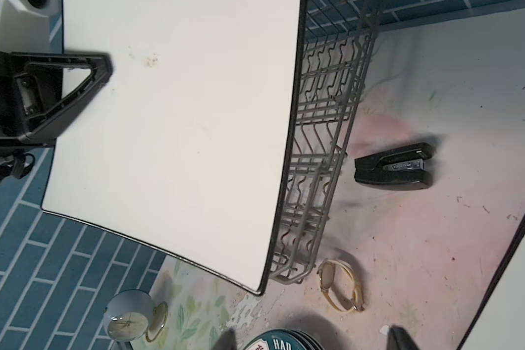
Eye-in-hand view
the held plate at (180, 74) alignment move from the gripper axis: 0.084 metres to the left / 0.031 metres up
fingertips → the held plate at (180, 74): 0.180 metres
